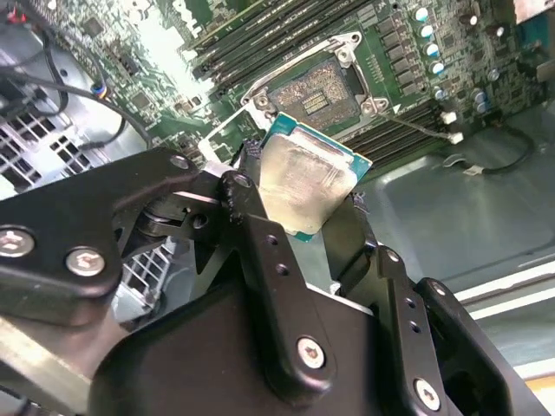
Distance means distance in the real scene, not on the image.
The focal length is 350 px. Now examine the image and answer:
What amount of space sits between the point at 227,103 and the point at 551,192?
23.4cm

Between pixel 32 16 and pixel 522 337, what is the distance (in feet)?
1.161

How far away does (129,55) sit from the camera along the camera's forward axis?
0.847ft

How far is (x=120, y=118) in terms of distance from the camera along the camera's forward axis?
0.300 meters

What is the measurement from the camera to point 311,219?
0.158 m

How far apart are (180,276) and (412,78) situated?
11.52 inches

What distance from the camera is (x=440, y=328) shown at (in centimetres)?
10.1

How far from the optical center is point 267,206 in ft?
0.506

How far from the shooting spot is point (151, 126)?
29.1cm

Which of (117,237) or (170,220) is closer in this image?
(117,237)

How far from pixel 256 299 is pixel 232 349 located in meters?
0.012

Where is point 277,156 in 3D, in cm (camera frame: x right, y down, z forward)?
(0.1, -2.0, 14.0)

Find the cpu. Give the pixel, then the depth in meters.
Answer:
(308, 182), 0.146 meters

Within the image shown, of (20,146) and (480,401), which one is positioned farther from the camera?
(20,146)

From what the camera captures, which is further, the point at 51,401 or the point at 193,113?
the point at 193,113

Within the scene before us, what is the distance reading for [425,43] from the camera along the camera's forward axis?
9.76 inches

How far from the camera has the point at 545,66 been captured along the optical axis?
23.4 centimetres

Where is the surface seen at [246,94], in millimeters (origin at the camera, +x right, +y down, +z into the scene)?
(-23, -89, 273)
